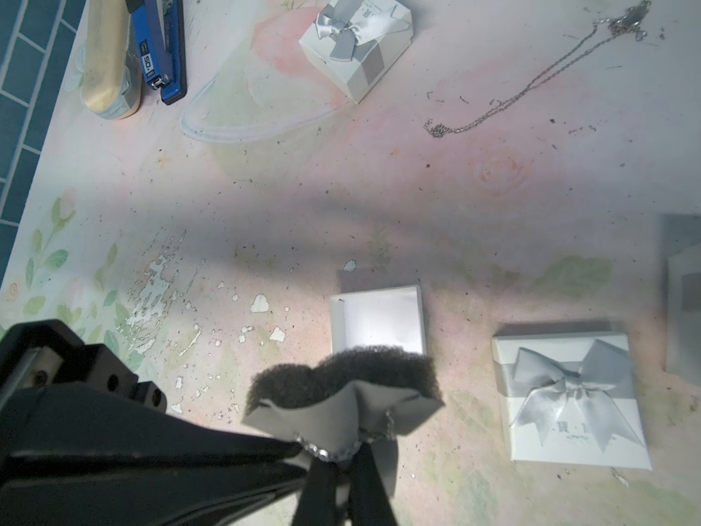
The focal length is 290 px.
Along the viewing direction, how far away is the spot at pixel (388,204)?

0.275 m

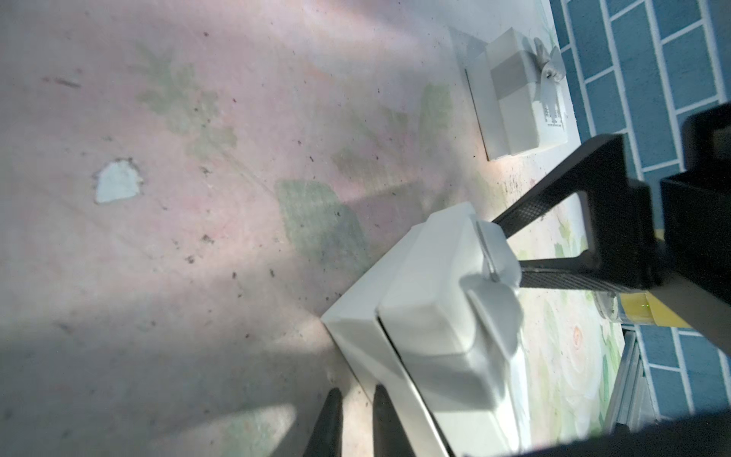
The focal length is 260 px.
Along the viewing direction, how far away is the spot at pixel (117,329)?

0.065 m

